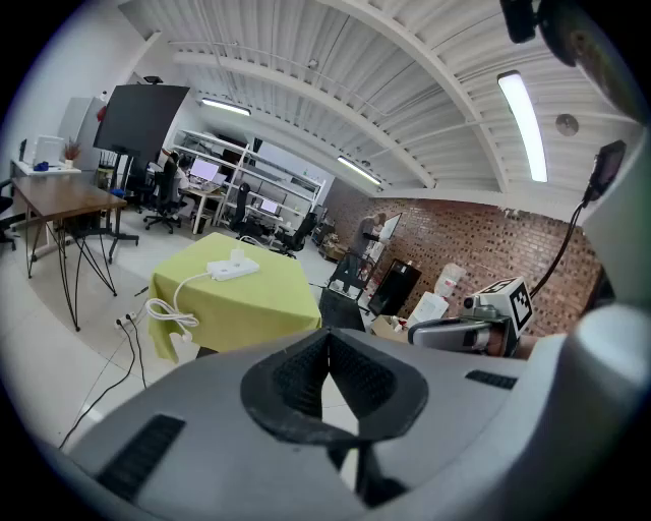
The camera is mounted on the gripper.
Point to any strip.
(233, 268)
